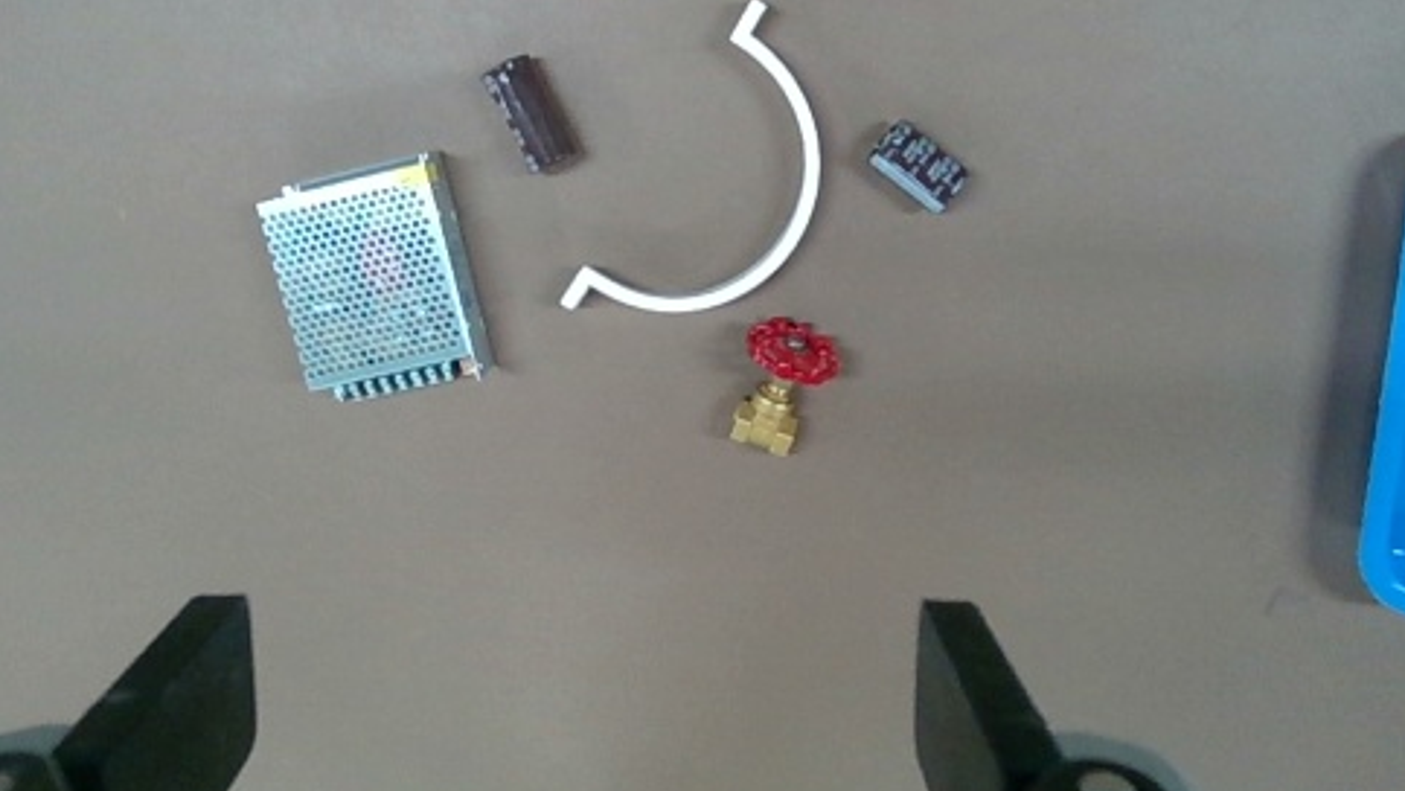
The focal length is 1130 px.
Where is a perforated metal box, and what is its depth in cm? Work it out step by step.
Location: (365, 239)
Edge pixels: (347, 172), (402, 392)
Size in the image = √((402 - 347)² + (392 - 172)²) = 227 px
Physical size ≈ 12.7 cm
Distance = focal length × physical size / size in the image = 1130 × 12.7 / 227 = 63.2 cm
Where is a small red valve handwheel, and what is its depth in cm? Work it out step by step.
Location: (804, 356)
Edge pixels: (749, 351), (836, 351)
Size in the image = 836 - 749 = 87 px
Physical size ≈ 4.8 cm
Distance = focal length × physical size / size in the image = 1130 × 4.8 / 87 = 62.3 cm
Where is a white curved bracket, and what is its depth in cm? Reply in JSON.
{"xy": [591, 280], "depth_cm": 62.7}
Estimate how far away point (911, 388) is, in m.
0.64
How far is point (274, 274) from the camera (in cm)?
66.2
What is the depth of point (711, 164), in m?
0.63
